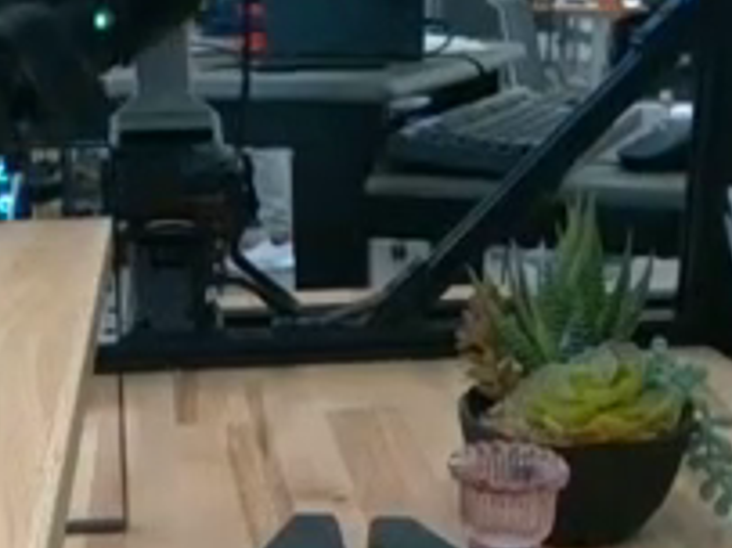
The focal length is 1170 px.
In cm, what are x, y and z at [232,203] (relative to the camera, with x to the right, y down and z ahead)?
(-8.9, -4.5, 76.2)

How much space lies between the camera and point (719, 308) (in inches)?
33.61

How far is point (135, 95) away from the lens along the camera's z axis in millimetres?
721

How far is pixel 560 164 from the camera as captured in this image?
0.86 m

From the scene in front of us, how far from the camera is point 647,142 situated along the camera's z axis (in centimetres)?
89.0

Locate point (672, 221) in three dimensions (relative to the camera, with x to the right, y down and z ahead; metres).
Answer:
(0.217, -0.036, 0.871)

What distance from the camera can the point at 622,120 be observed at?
0.88 metres

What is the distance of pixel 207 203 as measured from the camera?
755 millimetres

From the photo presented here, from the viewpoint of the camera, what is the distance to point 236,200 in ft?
2.50

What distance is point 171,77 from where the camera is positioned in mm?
726

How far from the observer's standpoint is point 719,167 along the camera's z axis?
32.63 inches
